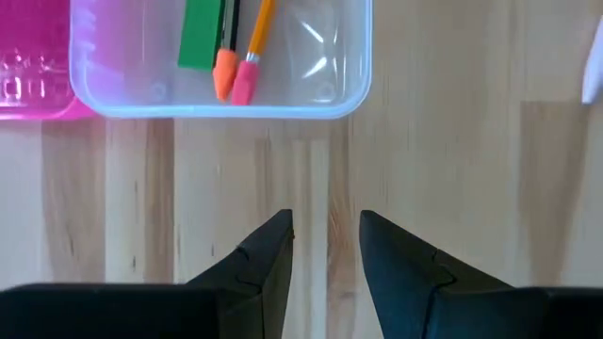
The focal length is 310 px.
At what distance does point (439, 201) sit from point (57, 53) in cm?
23.3

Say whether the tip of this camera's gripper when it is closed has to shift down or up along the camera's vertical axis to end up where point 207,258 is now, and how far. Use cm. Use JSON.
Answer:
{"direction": "down", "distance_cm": 3.0}

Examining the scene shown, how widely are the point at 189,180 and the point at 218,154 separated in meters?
0.02

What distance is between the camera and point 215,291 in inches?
1.37

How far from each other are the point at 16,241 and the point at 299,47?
0.690 ft

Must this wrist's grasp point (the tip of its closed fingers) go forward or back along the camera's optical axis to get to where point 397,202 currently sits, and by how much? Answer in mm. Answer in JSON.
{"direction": "forward", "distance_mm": 49}

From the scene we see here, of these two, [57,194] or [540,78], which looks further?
[57,194]

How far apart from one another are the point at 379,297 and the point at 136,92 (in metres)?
0.16

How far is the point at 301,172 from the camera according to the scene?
0.17m

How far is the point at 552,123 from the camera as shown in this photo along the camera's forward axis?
148 millimetres

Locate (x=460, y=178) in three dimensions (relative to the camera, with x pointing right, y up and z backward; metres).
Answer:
(0.079, -0.003, -0.154)

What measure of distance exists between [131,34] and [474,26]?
0.589 ft

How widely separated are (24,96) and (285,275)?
0.20m

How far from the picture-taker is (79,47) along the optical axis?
0.14m

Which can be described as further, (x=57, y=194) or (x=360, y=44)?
(x=57, y=194)

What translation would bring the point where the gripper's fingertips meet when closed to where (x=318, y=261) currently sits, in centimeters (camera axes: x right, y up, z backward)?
(-0.2, -2.9, -5.5)

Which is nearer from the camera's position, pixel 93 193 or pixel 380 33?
pixel 380 33

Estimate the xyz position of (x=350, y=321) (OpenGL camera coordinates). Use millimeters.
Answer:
(25, -80, -164)

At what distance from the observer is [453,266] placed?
0.07 m

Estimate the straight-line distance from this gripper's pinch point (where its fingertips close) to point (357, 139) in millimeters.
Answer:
65

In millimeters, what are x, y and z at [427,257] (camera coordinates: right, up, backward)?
(29, -20, -71)

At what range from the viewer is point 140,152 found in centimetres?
17.7

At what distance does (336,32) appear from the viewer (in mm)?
160

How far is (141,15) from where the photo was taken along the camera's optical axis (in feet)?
0.56

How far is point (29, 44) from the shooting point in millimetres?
181
